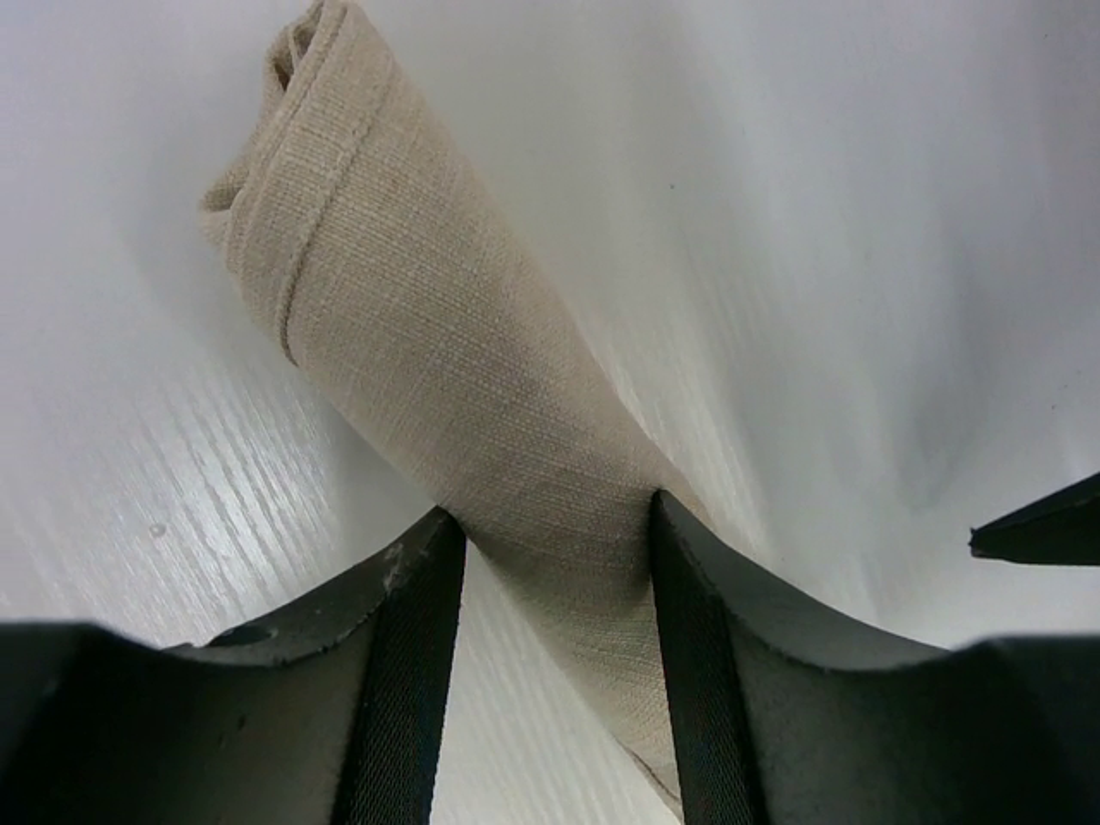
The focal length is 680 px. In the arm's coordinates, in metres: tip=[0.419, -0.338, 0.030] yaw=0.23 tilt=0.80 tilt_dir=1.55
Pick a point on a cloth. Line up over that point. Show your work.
Cloth: pixel (372, 256)
Where the gripper would land: (551, 499)
Offset right in the image ~ -0.036 m
Offset up in the image ~ 0.049 m
Image right, in the arm's axes = (cos(yaw), sin(yaw)) = (cos(0.23), sin(0.23)) = (0.974, 0.228)
Image up, in the arm's axes = (-sin(yaw), cos(yaw)) = (-0.228, 0.974)
Move = offset right * image right + offset up * image up = -0.036 * (0.974, 0.228) + 0.049 * (-0.228, 0.974) = (-0.046, 0.040) m
Goal = tip + move = (0.419, -0.338) + (-0.046, 0.040) = (0.373, -0.298) m
Length of the move = sqrt((-0.046)**2 + 0.040**2) = 0.061 m
Lined up before the move (within 0.02 m)? 0.061 >= 0.02, so no
